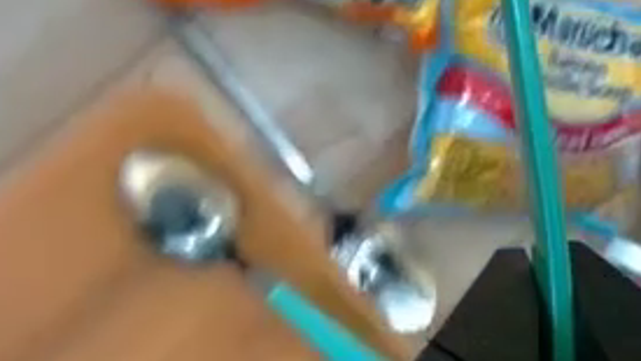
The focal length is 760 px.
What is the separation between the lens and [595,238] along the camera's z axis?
38.4 cm

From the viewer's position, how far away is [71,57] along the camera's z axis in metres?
0.320

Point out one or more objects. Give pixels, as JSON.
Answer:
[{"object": "green-handled spoon", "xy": [527, 80]}]

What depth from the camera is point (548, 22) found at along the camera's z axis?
316 mm

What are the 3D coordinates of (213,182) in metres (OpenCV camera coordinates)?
(-0.044, 0.001, 0.341)

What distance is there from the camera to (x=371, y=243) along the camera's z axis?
1.127ft

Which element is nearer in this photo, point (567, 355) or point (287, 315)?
point (567, 355)

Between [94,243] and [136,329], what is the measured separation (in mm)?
41

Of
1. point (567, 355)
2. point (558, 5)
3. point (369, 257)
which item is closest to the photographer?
point (567, 355)

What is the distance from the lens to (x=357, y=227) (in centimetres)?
35.0

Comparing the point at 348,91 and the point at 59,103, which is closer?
the point at 59,103

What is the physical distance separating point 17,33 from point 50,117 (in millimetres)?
34

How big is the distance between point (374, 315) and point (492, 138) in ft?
0.335

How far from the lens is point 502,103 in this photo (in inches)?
12.56

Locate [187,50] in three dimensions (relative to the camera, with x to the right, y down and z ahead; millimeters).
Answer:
(-54, -55, 329)

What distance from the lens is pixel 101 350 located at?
0.340m

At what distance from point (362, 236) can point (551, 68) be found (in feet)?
0.372

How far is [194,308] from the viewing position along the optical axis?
347mm
